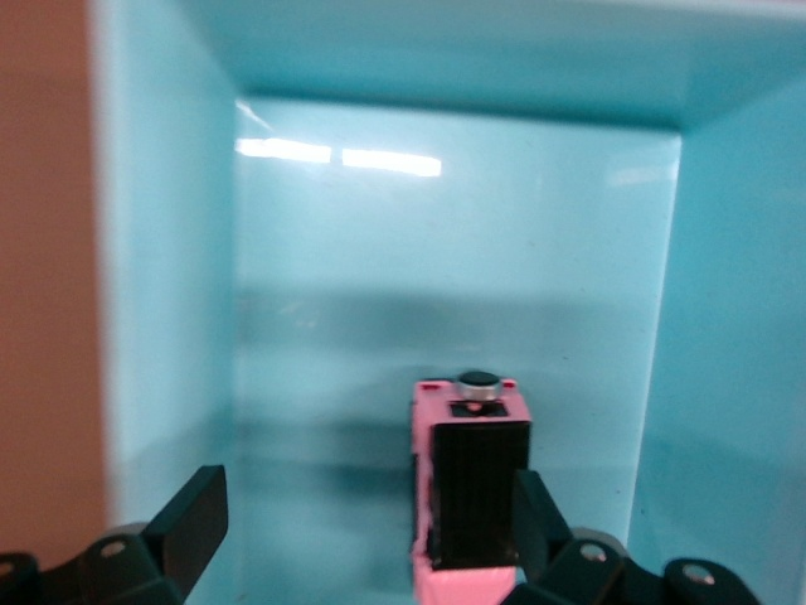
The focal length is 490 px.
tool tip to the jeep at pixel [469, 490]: 6.3 cm
